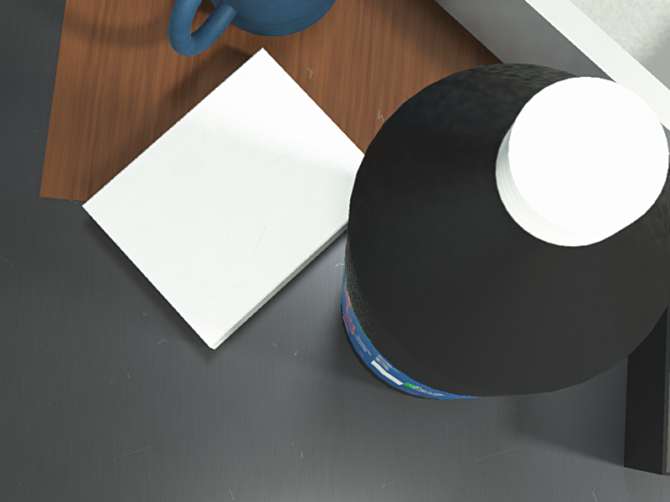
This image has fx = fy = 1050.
shallower of the bottle at (507, 234) and point (478, 33) ... The bottle at (507, 234)
shallower of point (396, 301) and the box at (233, 198) ... Point (396, 301)
shallower of point (604, 374) and point (645, 217) ... Point (645, 217)
shallower of point (591, 441) and point (543, 273) ... Point (543, 273)
camera-to-point (494, 382) distance ... 0.265 meters
